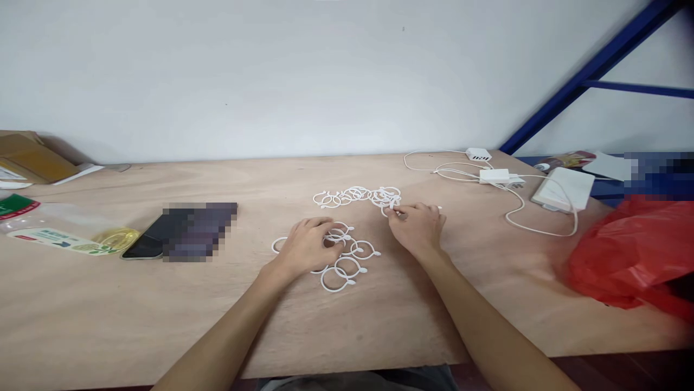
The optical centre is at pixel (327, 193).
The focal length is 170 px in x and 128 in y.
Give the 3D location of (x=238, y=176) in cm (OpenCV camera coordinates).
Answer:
(-26.6, -6.9, 49.9)

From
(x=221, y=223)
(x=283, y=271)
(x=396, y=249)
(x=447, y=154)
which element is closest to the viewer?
(x=283, y=271)

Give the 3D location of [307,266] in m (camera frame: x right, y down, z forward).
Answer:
(-0.028, 0.131, 0.230)

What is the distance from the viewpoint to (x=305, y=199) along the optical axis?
0.421m

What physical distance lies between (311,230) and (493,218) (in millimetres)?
399

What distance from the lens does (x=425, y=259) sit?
0.808 feet

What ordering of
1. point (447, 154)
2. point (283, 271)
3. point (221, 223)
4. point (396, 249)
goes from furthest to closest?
point (447, 154) > point (221, 223) > point (396, 249) > point (283, 271)

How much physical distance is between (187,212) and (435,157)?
750 mm

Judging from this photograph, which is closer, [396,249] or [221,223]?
[396,249]

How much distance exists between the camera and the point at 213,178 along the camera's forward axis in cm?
49.2

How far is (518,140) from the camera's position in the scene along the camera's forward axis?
57.7cm

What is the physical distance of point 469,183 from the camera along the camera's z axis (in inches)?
18.26

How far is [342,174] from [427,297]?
1.296 feet

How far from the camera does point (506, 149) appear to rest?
0.610m

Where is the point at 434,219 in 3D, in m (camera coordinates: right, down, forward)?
(0.174, 0.056, 0.275)

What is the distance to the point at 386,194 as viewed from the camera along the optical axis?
0.421 meters

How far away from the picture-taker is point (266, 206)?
15.96 inches

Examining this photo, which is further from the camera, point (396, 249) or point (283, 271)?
point (396, 249)

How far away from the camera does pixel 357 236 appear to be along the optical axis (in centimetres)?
33.6

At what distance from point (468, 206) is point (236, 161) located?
27.46 inches

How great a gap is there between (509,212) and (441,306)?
32.3cm

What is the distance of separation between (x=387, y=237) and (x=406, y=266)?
0.071 meters
